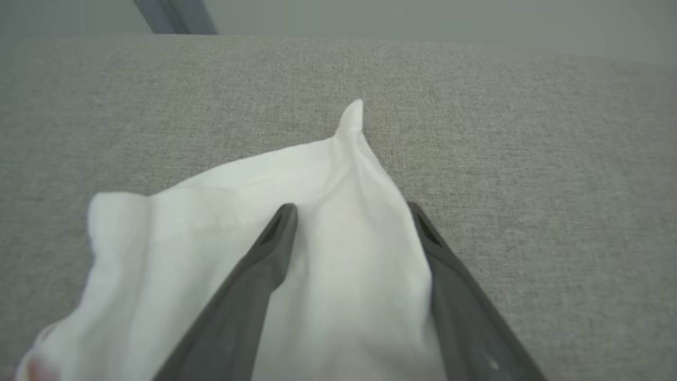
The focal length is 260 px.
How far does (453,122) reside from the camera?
144 mm

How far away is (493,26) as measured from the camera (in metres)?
0.36

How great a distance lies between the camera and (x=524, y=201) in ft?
0.41

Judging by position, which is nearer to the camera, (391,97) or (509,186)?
(509,186)

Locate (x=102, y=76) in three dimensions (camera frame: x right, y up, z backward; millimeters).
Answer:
(-139, 68, -149)

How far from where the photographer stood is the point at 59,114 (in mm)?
134

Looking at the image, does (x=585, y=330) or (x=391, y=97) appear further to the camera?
(x=391, y=97)

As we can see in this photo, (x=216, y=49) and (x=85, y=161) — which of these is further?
(x=216, y=49)

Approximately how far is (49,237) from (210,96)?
99 mm

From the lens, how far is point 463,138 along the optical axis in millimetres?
139

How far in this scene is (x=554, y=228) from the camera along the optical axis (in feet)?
0.40

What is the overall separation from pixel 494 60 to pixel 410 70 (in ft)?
0.20

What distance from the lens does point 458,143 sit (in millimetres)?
137

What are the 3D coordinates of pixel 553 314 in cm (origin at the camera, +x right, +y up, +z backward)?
(9.0, -5.2, -10.5)

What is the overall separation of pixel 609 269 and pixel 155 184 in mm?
215

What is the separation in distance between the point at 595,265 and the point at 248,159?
0.17 metres

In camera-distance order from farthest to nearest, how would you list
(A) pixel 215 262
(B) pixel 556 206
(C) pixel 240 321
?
1. (B) pixel 556 206
2. (A) pixel 215 262
3. (C) pixel 240 321

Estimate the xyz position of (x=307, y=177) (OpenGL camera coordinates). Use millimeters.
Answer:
(-14, 6, -121)

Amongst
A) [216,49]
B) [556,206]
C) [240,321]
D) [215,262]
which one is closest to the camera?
[240,321]

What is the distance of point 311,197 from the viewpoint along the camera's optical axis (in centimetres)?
11.7

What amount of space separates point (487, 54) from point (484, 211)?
118 mm

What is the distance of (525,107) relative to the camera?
153mm

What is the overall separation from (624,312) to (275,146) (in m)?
0.18
